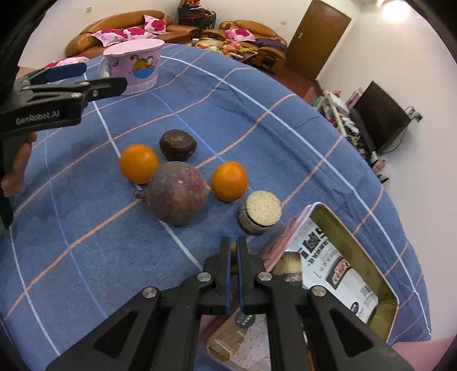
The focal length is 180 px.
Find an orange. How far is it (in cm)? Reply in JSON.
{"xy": [229, 179], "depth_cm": 15.1}
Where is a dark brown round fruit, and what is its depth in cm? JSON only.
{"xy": [176, 144], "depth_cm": 16.0}
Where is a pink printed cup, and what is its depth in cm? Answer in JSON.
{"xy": [134, 59], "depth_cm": 16.3}
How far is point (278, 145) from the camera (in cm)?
19.5
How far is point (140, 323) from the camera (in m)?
0.04
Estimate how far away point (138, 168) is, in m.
0.14
